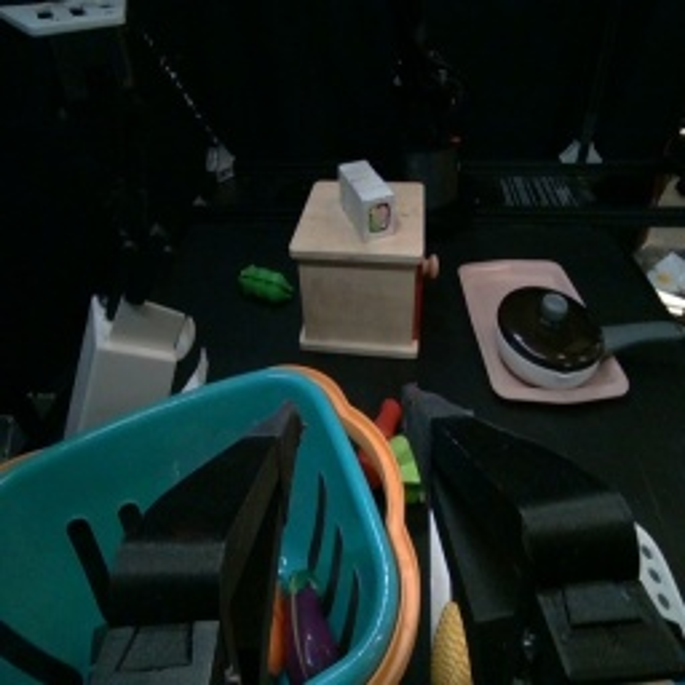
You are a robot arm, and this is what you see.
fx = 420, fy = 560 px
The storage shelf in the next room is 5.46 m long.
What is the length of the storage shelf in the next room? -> The storage shelf in the next room is 5.46 m long.
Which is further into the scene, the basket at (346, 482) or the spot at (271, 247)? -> the spot at (271, 247)
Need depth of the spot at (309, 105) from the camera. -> ~1.048 m
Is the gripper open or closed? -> It is open.
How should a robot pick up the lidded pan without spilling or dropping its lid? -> Grip it firmly by its long handle and keep it level so the loose lid doesn't slide off.
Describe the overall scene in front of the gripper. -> A dark tabletop holds a teal plastic basket with a toy eggplant inside, next to an orange rim. Behind it stands a light wooden box with a small white carton on top and a green object to its left. On the right, a lidded pan rests on a pink tray.
